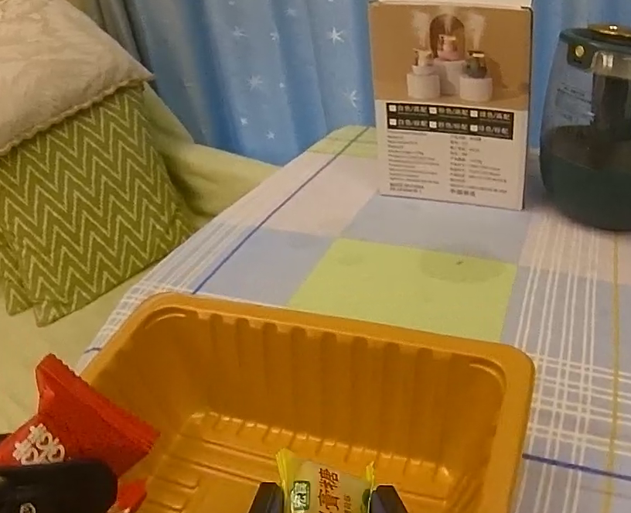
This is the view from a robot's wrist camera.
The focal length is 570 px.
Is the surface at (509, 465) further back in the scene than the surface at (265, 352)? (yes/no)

No.

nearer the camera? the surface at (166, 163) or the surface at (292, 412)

The surface at (292, 412).

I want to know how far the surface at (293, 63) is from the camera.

1.114 m.

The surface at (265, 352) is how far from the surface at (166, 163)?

1.023 m.

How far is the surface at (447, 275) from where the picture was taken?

0.422 m.

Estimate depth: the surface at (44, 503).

0.126 m.

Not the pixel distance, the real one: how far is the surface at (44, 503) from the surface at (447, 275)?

0.343 m.

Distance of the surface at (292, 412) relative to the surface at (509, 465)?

0.136 m.

